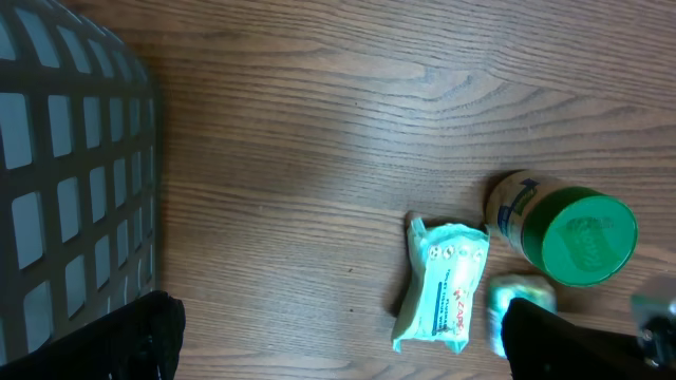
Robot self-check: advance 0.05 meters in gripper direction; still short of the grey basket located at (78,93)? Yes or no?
yes
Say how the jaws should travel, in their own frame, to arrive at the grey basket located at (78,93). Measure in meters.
0.111 meters left, 0.046 meters up, 0.078 meters forward
